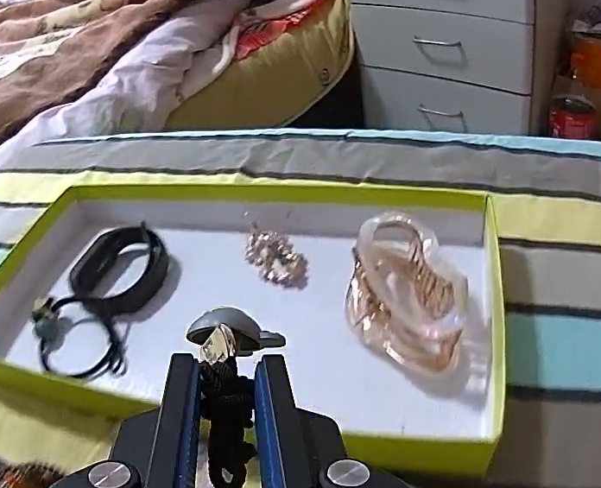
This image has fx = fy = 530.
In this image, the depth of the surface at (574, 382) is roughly 8.7 inches.
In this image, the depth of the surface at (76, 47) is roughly 36.4 inches.
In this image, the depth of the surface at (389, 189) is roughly 11.7 inches.
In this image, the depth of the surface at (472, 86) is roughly 38.3 inches.
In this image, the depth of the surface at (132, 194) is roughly 13.4 inches.
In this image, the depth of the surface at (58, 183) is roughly 16.6 inches.
